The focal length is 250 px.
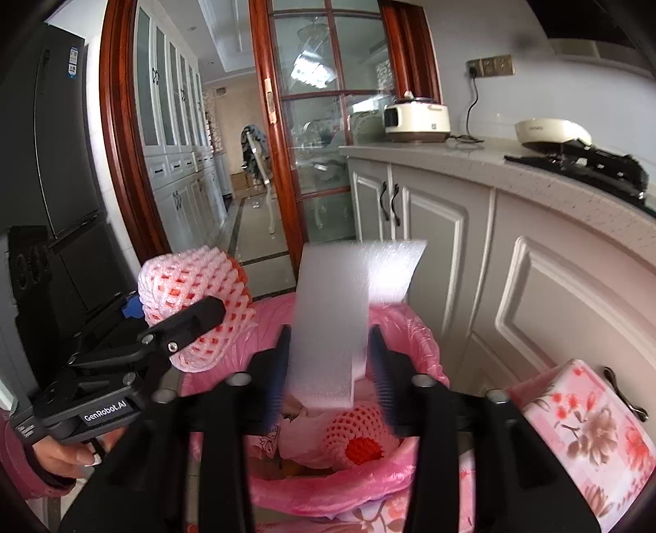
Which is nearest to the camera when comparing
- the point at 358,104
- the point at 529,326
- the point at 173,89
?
the point at 529,326

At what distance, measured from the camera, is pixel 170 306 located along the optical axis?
0.444 feet

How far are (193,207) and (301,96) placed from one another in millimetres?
1401

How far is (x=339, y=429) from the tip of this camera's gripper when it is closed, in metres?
0.15

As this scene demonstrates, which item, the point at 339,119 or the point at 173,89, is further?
the point at 173,89

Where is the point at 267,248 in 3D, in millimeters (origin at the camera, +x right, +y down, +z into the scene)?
(-559, -199, 2205)

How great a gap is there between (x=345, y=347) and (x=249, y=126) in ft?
8.61

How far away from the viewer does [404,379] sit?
3.26 inches

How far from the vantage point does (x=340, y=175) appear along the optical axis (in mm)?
1224

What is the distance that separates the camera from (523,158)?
328 mm

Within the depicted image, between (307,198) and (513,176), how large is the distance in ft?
3.42

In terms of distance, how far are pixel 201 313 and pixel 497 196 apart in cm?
44.0

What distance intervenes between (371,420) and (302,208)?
1.12 m

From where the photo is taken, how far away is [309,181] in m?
1.19

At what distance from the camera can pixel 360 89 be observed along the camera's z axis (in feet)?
3.38

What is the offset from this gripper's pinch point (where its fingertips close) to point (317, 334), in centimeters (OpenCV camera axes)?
(-0.7, -0.8, -2.0)

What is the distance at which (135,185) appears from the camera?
2.877ft

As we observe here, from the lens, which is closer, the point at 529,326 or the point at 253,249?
the point at 529,326

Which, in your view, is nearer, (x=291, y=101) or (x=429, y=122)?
(x=429, y=122)

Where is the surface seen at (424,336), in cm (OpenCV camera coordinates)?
(8.8, 6.2, 22.1)

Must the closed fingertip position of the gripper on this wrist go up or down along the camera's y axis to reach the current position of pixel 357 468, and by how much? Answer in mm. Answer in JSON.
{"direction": "down", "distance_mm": 92}

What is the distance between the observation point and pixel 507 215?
1.102ft

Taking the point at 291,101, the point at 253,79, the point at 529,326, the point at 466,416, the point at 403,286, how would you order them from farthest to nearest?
the point at 253,79 → the point at 291,101 → the point at 529,326 → the point at 403,286 → the point at 466,416

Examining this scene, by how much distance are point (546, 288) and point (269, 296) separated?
57.37 inches

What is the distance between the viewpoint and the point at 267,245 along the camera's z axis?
7.372 feet

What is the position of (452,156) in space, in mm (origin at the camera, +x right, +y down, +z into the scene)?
(223, -210, 394)

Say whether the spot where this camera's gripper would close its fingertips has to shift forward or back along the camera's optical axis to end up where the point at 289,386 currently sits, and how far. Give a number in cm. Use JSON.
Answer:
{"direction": "back", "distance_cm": 2.7}
